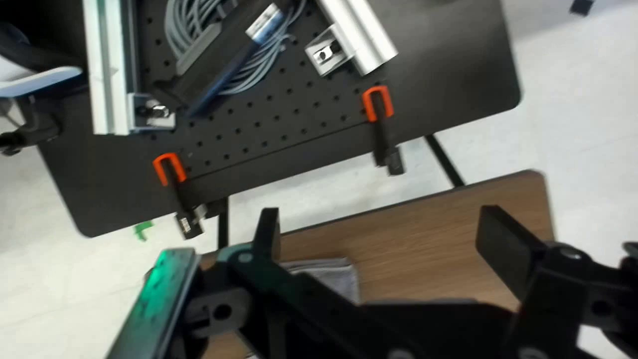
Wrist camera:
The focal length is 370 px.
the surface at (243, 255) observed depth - 11.4 centimetres
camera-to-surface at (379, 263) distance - 55.8 centimetres
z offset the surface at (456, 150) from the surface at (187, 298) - 114.6 centimetres
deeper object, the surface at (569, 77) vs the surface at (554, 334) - The surface at (569, 77)
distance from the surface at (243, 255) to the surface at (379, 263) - 47.0 centimetres
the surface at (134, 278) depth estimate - 133.0 centimetres
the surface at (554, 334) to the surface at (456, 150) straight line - 124.8 centimetres
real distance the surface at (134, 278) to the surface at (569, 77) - 164.0 centimetres
